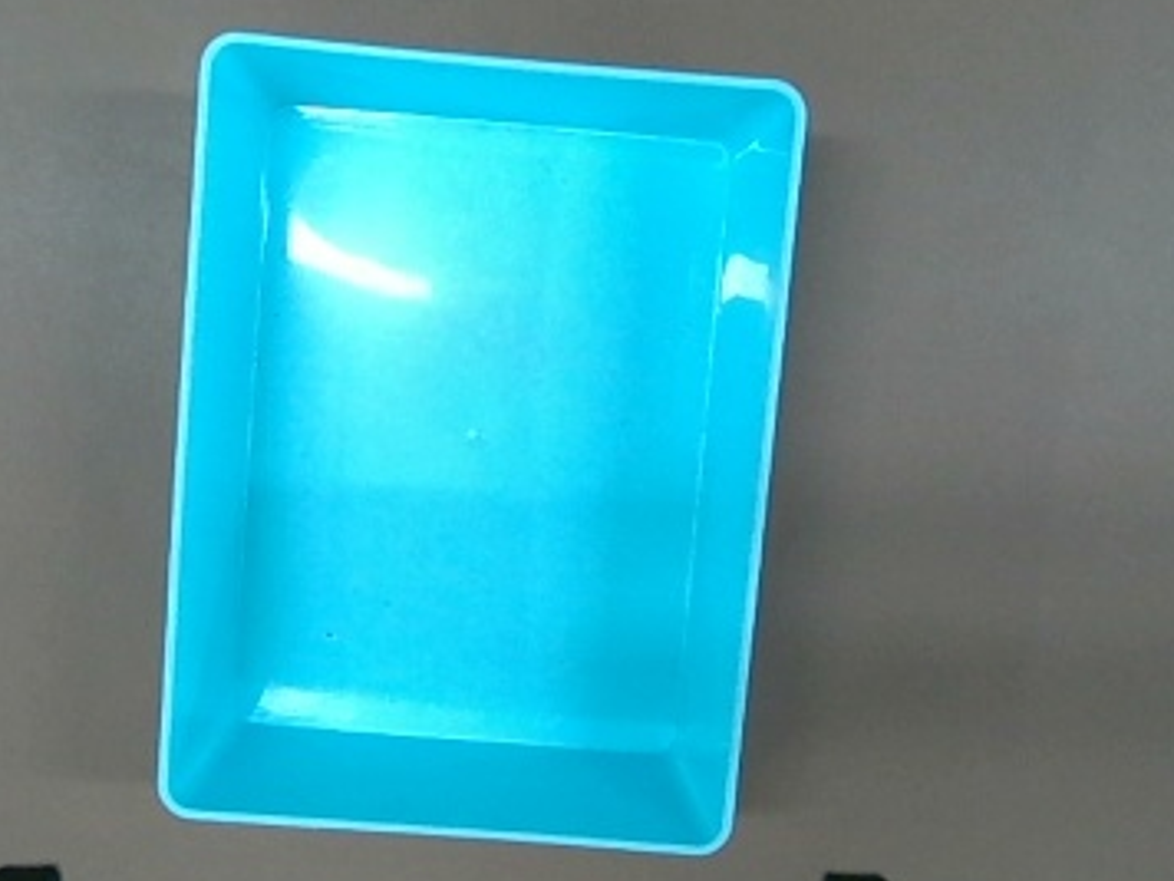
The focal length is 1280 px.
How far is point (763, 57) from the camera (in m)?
0.61
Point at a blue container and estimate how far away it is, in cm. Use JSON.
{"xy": [493, 282], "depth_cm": 61.4}
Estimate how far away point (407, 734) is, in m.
0.64
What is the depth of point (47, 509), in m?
0.62
